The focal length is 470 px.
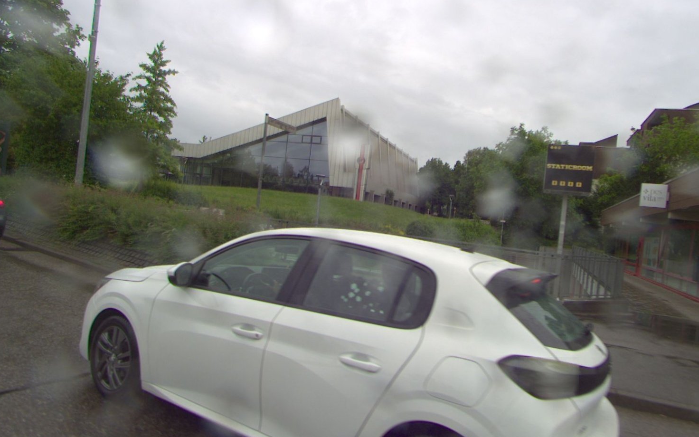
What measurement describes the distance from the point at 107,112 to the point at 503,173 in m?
34.9

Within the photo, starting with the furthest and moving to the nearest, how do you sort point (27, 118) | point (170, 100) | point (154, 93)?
point (170, 100) > point (154, 93) > point (27, 118)

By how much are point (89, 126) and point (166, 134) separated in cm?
1757

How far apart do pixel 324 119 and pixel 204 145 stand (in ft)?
63.5

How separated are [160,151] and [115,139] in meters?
14.6

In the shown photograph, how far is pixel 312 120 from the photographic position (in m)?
65.6

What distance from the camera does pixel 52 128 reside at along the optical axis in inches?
571

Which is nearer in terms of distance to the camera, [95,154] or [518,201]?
[95,154]

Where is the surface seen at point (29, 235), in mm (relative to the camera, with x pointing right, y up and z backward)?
(-7113, -359, -10762)

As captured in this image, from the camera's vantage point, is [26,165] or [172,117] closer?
[26,165]

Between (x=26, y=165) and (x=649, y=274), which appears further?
(x=649, y=274)

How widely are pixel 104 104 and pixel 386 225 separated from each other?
31189mm

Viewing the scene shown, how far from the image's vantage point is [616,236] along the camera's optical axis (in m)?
35.6

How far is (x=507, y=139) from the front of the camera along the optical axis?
147ft

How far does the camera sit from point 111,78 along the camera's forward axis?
15579 mm

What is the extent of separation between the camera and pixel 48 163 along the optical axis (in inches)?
599

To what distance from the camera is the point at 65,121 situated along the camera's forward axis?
14235 mm

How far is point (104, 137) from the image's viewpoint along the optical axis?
1469 centimetres

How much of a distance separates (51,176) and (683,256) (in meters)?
23.2

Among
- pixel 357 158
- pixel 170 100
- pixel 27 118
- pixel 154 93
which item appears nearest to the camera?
pixel 27 118

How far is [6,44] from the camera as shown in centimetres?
2358

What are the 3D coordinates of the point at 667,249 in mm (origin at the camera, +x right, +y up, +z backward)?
(14350, -1347, -20479)

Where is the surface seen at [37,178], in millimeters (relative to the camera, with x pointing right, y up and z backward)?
(-9314, 1159, -14491)
